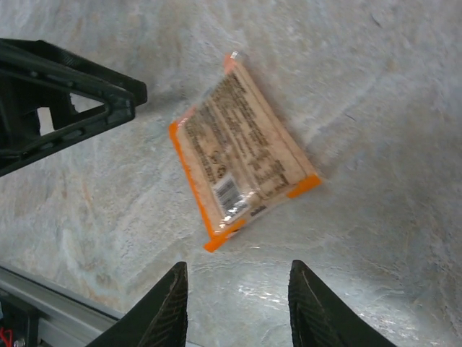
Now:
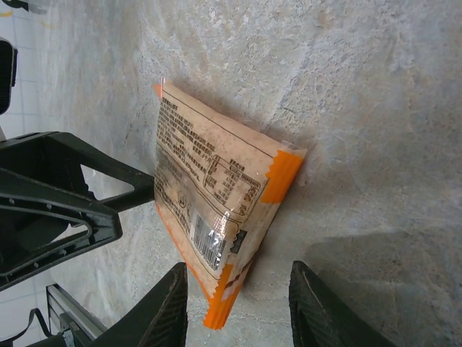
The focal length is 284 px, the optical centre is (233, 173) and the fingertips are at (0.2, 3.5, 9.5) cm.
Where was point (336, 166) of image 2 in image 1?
[380, 159]
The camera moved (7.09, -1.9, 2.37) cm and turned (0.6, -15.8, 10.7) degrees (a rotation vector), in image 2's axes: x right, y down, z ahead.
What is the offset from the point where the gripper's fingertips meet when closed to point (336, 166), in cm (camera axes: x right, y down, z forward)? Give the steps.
Match in image 1: (380, 159)
Lens distortion: small
Without the rotation = (380, 159) rotated by (-0.6, 15.8, -10.7) degrees = (492, 118)
Disparity in x = 492 − 336 = 156 px
Pixels from centre = 492 − 233 = 259 px
Depth = (focal length × move right − pixels from centre × move ahead) ÷ disparity = (284 × 7.09 − 259 × 2.37) ÷ 156 = (2013.56 − 613.83) ÷ 156 = 1399.73 ÷ 156 = 9.0 cm
Right of the camera = (x − centre x) × depth ÷ focal length = (336 − 233) × 9.0 ÷ 284 = 3.3 cm
Down from the camera = (y − centre y) × depth ÷ focal length = (166 − 173) × 9.0 ÷ 284 = -0.2 cm
From the fingertips = (right, down, depth) − fingertips = (3.3, -0.2, 9.0) − (0.2, 3.5, 9.5) = (3.1, -3.7, -0.5) cm
Would the fingertips close on that exact spot? no
